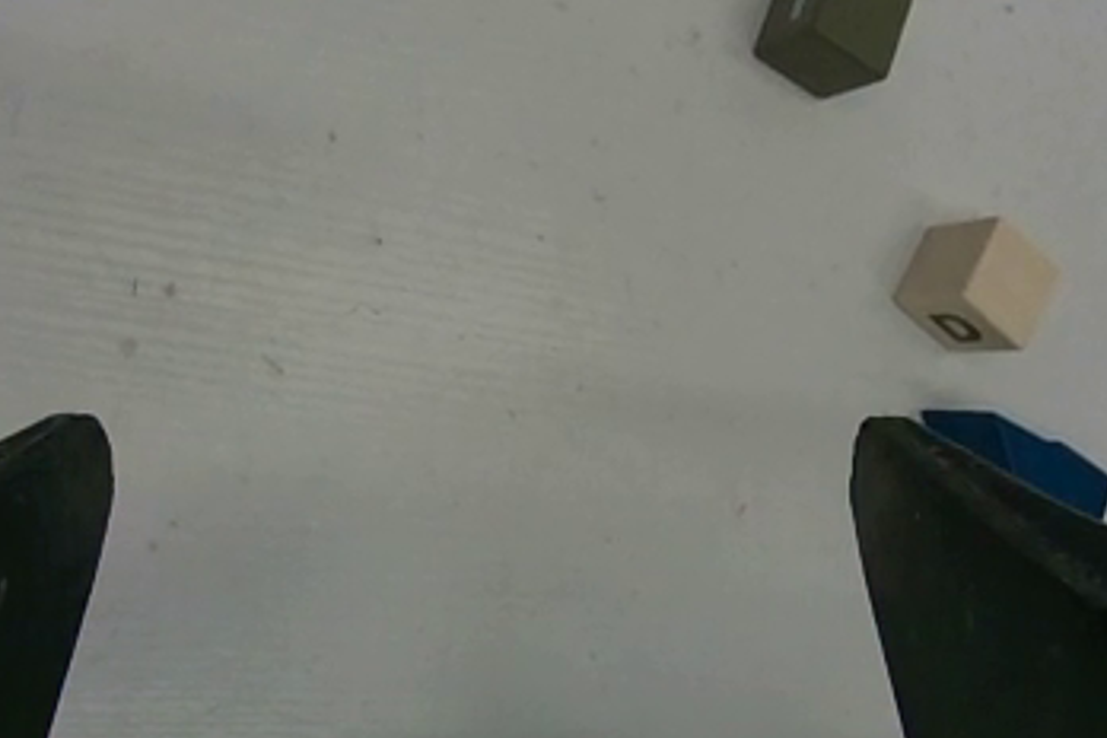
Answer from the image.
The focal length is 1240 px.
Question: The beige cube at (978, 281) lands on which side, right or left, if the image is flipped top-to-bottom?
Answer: right

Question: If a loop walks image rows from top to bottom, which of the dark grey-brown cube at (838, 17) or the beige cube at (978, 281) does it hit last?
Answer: the beige cube

